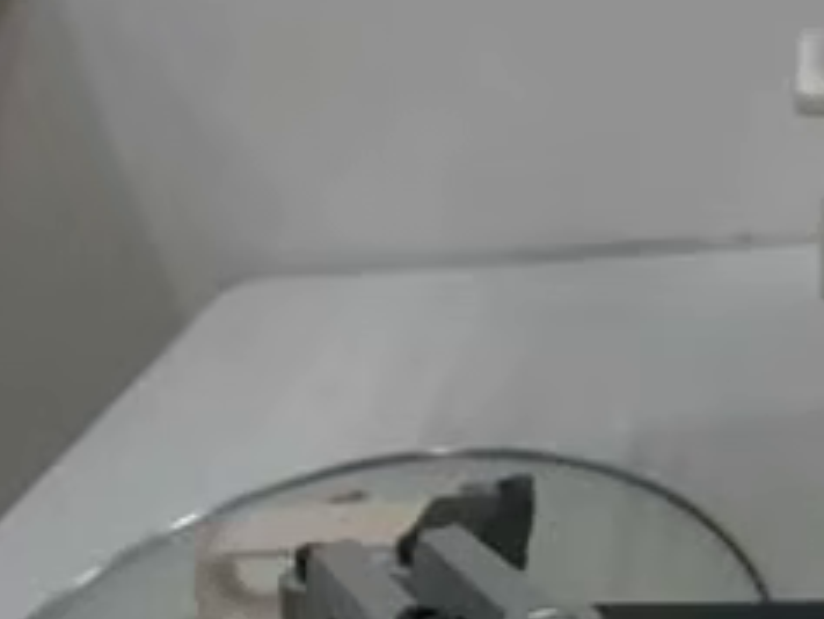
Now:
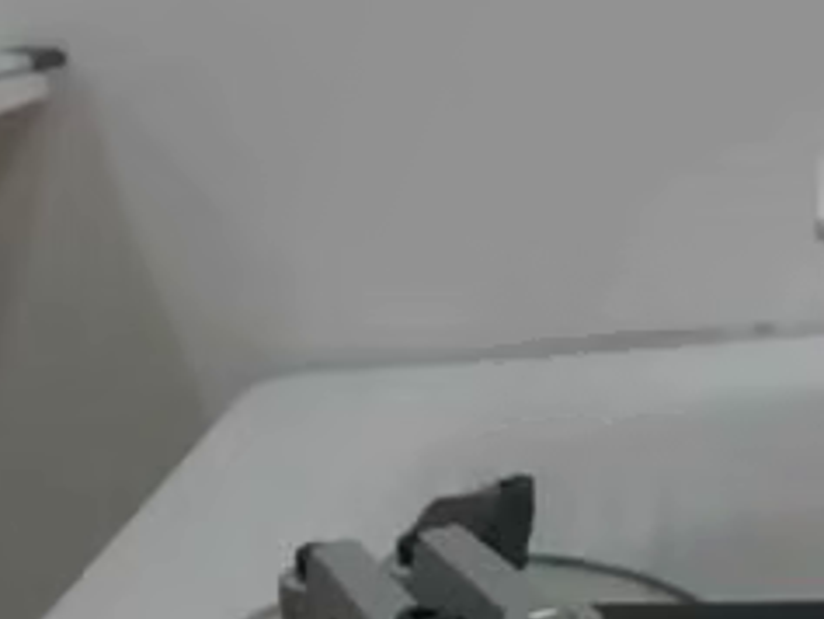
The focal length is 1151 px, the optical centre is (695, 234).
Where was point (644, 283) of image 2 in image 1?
[626, 192]
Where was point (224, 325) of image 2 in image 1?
[199, 228]
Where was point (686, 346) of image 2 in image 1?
[667, 255]
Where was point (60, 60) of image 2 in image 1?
out of view
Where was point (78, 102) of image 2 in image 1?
out of view
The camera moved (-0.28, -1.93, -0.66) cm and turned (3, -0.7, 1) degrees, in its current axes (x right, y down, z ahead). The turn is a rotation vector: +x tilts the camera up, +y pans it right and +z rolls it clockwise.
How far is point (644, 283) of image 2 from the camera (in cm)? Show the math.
Match in image 1: (626, 192)
Lens distortion: small
Without the rotation = (626, 192) rotated by (-3, 0.7, -1) degrees = (640, 253)
Disparity in y = 253 - 283 = -30 px
Pixels from centre = 253 - 234 = 19 px
Depth = (focal length · move down - pixels from centre · move ahead) / disparity = (1151 · (-1.93) - 19 · (-0.66)) / (-30) = (-2221.43 - (-12.54)) / (-30) = -2208.89 / (-30) = 73.6 cm
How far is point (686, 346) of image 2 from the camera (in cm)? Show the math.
Match in image 1: (667, 255)
Lens distortion: small
Without the rotation = (667, 255) rotated by (-3, 0.7, -1) degrees = (682, 316)
Disparity in y = 316 - 346 = -30 px
Pixels from centre = 316 - 234 = 82 px
Depth = (focal length · move down - pixels from centre · move ahead) / disparity = (1151 · (-1.93) - 82 · (-0.66)) / (-30) = (-2221.43 - (-54.12)) / (-30) = -2167.31 / (-30) = 72.2 cm
